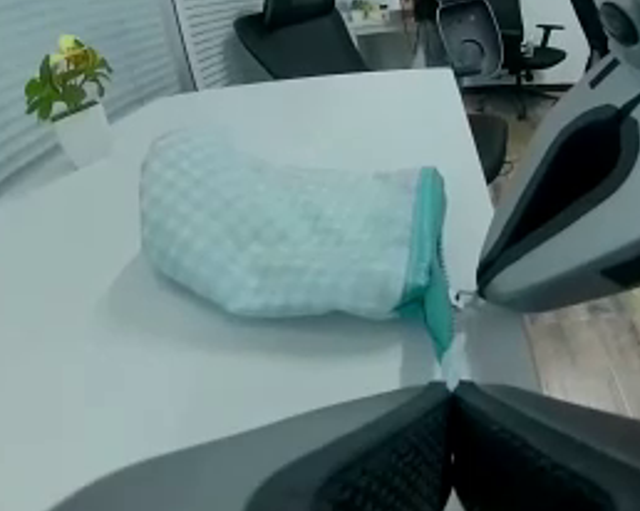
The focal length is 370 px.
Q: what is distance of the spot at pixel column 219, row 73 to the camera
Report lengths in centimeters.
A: 94.4 centimeters
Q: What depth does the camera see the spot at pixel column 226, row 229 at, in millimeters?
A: 200 millimeters
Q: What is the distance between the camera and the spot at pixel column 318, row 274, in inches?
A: 7.0 inches
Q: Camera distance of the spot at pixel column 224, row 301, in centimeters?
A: 19.2 centimeters
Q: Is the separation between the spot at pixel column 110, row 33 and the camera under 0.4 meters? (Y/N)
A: N
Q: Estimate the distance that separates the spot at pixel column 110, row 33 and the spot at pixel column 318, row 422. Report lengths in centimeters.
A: 79.2 centimeters
